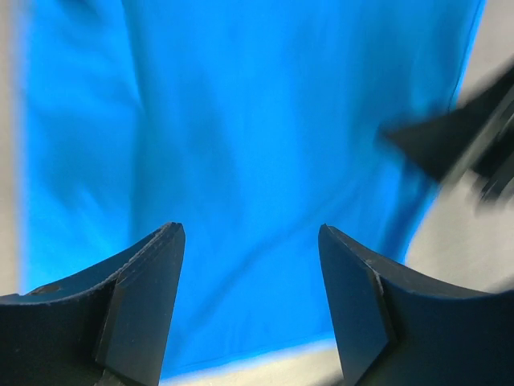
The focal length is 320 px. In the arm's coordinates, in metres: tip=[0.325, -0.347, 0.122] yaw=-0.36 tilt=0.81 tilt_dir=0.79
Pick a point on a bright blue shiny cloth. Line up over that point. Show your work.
Bright blue shiny cloth: at (226, 118)
Spot straight below the gripper: (198, 198)
Error right in the image ≈ 0.023 m
Error up in the image ≈ 0.062 m
Image right, in the arm's axes = (cos(yaw), sin(yaw)) = (cos(-0.36), sin(-0.36)) = (0.936, -0.352)
Image up, in the arm's axes = (-sin(yaw), cos(yaw)) = (0.352, 0.936)
Move = error right × image right + error up × image up = 0.023 × (0.936, -0.352) + 0.062 × (0.352, 0.936) = (0.043, 0.050) m
Goal = tip + move = (0.325, -0.347) + (0.043, 0.050) = (0.368, -0.297) m
Distance to move = √(0.043² + 0.050²) = 0.066 m
Already lined up (within 0.02 m)? 0.066 ≥ 0.02, so no
